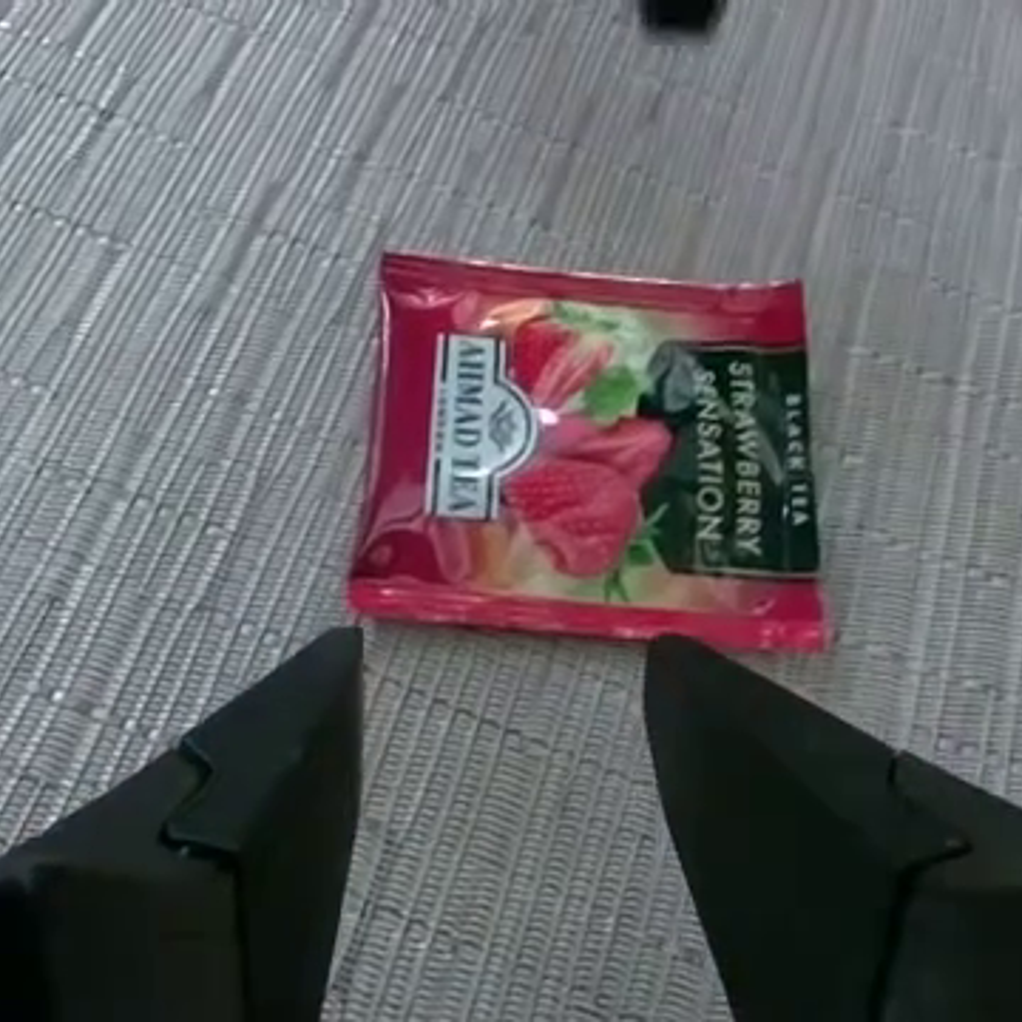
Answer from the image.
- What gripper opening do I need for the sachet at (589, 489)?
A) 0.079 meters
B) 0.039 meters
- A) 0.079 meters
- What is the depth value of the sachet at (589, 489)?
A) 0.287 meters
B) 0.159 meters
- B) 0.159 meters
